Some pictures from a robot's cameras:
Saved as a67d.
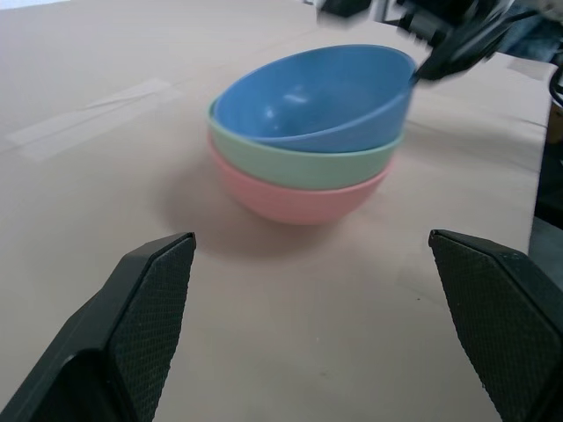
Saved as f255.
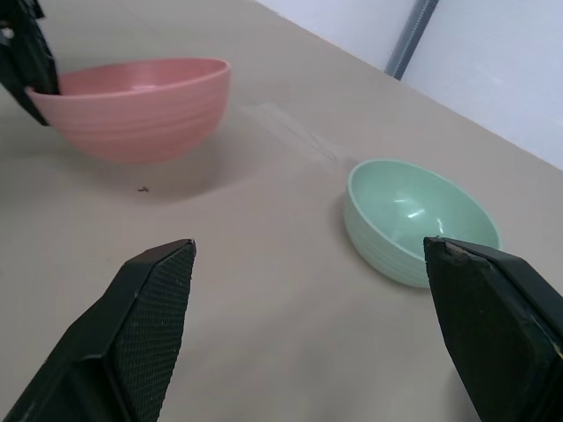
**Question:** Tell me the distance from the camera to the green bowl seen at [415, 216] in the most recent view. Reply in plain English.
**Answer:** It's roughly 12.6 inches from the lens.

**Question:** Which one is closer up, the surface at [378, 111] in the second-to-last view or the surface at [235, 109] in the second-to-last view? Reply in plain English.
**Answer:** Pretty sure it's the surface at [378, 111] in the second-to-last view.

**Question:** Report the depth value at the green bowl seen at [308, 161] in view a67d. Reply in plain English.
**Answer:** I'd estimate 7.2 inches.

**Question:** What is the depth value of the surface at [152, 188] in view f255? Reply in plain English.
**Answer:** The surface at [152, 188] in view f255 sits about 11.2 inches away.

